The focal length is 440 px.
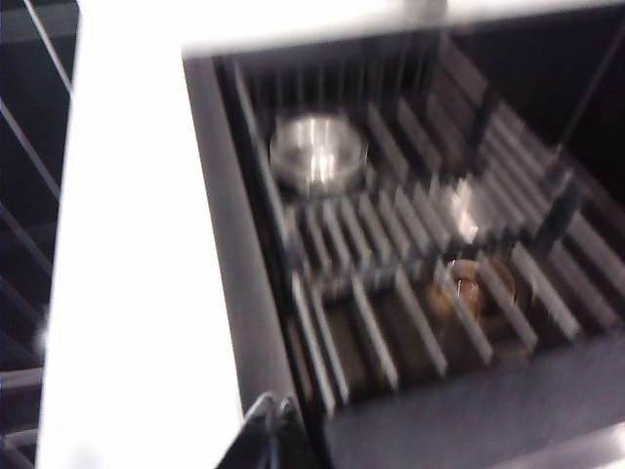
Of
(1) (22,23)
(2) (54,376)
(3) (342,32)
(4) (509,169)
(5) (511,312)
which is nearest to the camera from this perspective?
(2) (54,376)

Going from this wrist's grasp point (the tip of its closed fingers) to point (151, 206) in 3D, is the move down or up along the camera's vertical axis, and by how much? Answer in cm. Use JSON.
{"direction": "up", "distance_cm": 5.6}

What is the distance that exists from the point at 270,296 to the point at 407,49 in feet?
0.961

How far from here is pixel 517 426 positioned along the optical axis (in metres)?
0.186

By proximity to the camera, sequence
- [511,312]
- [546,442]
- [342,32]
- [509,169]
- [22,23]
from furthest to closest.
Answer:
[22,23]
[342,32]
[509,169]
[511,312]
[546,442]

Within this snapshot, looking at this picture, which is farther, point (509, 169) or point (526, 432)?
point (509, 169)

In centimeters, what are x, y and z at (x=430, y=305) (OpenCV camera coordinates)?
(7.8, 5.0, 31.8)

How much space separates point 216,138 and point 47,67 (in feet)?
1.013

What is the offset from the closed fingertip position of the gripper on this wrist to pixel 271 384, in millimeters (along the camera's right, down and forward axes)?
(-13, 29, 105)

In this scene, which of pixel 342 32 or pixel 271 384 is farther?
pixel 342 32

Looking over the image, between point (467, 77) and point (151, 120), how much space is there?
264 millimetres

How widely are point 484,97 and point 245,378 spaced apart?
293 mm

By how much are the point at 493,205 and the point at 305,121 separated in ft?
0.603

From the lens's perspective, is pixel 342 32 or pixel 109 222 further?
pixel 342 32

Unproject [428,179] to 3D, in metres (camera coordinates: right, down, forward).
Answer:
(0.093, -0.049, 0.385)

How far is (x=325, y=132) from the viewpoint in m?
0.403

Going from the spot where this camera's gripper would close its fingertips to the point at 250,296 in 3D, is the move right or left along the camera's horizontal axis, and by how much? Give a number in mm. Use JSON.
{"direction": "left", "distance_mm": 27}

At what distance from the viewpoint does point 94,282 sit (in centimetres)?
23.8

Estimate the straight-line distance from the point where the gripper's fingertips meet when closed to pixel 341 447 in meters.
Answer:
0.099

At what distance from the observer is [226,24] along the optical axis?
1.387 ft

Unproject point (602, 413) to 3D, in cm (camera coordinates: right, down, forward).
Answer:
(12.1, 7.6, 19.0)

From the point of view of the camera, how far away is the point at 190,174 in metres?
0.291

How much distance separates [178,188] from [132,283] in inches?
2.88

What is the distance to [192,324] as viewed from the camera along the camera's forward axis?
0.222 m

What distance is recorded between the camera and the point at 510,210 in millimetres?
360

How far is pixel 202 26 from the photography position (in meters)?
0.421

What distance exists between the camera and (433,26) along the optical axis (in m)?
0.413
